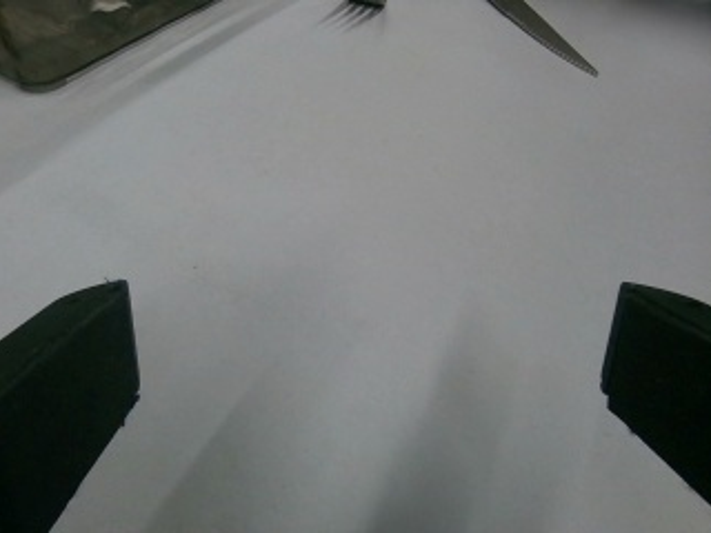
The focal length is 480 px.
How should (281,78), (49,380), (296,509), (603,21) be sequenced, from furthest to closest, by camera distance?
(603,21)
(281,78)
(296,509)
(49,380)

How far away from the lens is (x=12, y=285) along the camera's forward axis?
0.441ft

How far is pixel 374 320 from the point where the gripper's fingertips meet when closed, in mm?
38

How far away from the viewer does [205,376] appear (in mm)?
129

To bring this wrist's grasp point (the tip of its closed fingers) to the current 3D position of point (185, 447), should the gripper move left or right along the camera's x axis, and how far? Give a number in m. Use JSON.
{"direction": "left", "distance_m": 0.045}

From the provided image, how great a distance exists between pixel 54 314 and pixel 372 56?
0.220m

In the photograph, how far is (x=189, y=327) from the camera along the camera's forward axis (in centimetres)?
13.7

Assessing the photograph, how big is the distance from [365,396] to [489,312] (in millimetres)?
53

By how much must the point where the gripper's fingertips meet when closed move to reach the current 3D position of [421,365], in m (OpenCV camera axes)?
(0.016, 0.022, 0.030)

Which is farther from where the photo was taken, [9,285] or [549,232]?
[549,232]

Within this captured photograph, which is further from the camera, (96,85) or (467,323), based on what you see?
(96,85)

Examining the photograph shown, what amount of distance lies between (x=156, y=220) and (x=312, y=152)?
68mm

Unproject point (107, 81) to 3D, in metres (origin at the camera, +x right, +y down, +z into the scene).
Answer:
(-0.107, -0.080, 0.201)

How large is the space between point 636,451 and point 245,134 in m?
0.172

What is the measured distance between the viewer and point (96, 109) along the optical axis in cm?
18.8

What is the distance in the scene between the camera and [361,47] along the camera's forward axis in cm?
25.5

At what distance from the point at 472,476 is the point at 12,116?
0.204 metres

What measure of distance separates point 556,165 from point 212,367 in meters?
0.170

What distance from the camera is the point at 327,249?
16.5cm

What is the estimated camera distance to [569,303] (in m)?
0.169

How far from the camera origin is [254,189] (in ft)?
0.577

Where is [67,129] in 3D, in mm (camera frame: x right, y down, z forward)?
(-111, -53, 178)

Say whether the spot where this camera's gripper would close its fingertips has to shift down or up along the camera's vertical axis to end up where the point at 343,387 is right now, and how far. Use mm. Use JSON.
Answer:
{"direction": "down", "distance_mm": 26}

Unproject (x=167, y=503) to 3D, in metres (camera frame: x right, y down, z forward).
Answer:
(-0.044, 0.055, 0.109)

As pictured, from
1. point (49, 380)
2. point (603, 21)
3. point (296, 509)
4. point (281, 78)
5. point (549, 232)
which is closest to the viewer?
point (49, 380)

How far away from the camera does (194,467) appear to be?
11.4cm

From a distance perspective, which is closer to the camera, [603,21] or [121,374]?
[121,374]
